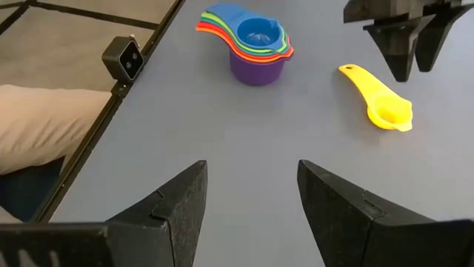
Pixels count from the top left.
<question>How far is it from the fingertips to the yellow cup? Give it in cm.</question>
<answer>roughly 28cm</answer>
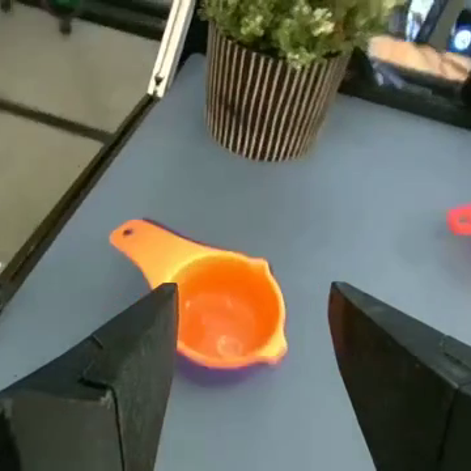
<question>How far is it from the fingertips to the yellow handle at (x=161, y=250)? Give it in cm.</question>
<answer>roughly 18cm</answer>
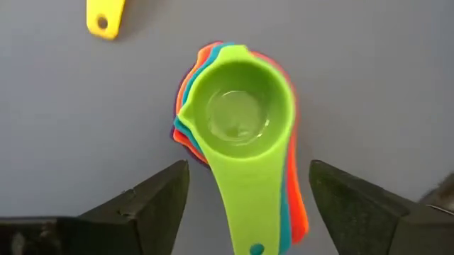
<question>How far is it from the fingertips to the yellow handle? Give it in cm.</question>
<answer>roughly 20cm</answer>
